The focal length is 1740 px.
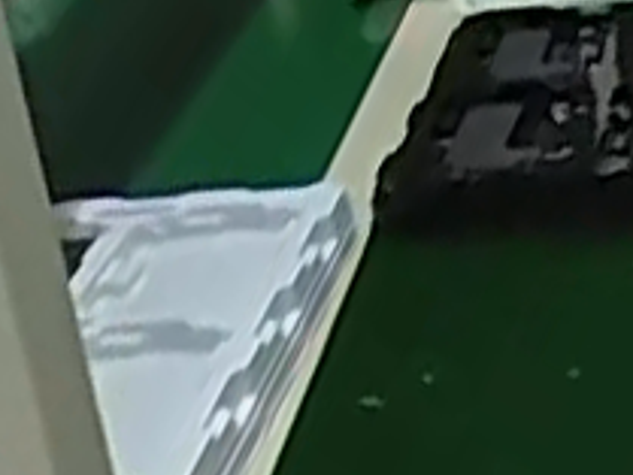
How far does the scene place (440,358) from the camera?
0.749m

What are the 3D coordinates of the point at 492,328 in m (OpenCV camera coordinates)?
(0.077, 0.040, 0.763)

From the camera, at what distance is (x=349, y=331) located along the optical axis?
2.609ft

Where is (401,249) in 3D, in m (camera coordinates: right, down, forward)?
(0.041, 0.006, 0.841)

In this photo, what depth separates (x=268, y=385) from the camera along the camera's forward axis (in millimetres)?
738

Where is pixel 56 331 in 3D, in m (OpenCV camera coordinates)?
(-0.072, 0.026, 0.507)

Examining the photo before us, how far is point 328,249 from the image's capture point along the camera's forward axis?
828 mm

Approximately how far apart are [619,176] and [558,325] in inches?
4.93

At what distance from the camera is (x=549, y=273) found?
2.671 ft

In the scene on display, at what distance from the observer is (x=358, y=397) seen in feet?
2.469

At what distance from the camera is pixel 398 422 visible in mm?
734

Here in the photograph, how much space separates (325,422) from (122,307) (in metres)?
0.113

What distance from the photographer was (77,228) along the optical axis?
0.897m

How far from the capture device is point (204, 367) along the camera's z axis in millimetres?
734

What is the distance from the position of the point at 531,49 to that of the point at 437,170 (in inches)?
6.38

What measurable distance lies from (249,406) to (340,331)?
0.317 feet

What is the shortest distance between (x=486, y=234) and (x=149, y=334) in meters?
0.176

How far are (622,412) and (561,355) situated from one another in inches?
2.01
